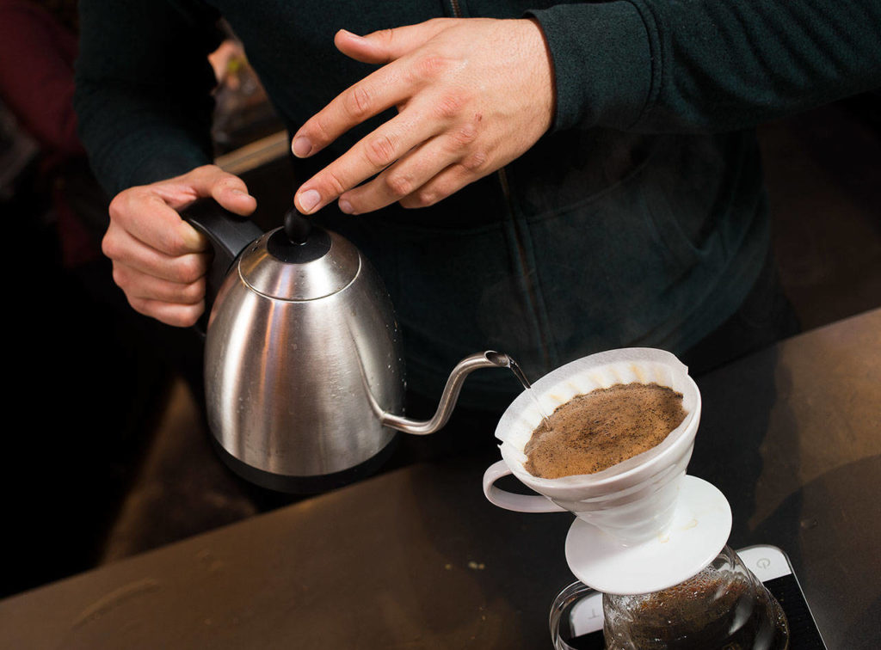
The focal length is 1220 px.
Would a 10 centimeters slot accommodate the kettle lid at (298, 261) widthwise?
Yes.
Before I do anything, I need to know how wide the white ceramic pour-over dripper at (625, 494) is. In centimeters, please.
12.0 centimeters.
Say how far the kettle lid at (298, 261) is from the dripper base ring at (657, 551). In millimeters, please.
276 millimeters.
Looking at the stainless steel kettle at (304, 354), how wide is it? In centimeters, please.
19.1 centimeters.
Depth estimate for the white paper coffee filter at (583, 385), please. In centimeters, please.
72.0 centimeters.
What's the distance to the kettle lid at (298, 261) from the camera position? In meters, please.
0.752 meters.
